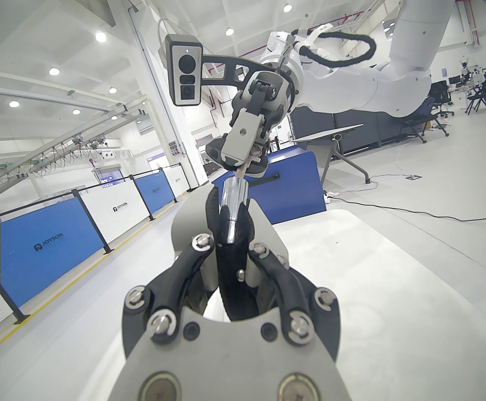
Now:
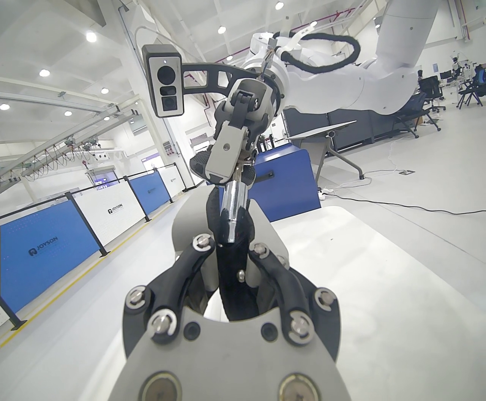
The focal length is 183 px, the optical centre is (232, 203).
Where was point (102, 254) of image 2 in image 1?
[106, 251]
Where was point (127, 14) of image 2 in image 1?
[136, 15]
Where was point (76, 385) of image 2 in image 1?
[77, 381]
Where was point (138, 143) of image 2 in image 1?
[144, 143]
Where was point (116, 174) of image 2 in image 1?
[122, 172]
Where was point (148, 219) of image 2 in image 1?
[152, 218]
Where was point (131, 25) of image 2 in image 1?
[140, 26]
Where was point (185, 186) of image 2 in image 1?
[189, 186]
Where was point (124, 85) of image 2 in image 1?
[132, 85]
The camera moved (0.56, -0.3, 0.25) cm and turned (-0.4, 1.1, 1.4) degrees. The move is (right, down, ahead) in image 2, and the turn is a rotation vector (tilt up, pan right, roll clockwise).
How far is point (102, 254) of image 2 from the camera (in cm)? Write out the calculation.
In image 1: (106, 251)
Lens distortion: small
Without the rotation = (106, 251) rotated by (0.4, -1.1, -1.4) degrees = (102, 253)
Disparity in y = 253 − 254 = -1 px, too small to triangulate
Depth by eye ≈ 306.9 cm
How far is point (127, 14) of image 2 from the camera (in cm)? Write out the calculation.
In image 1: (136, 15)
Lens distortion: too large to triangulate
Depth by eye ≈ 390.8 cm
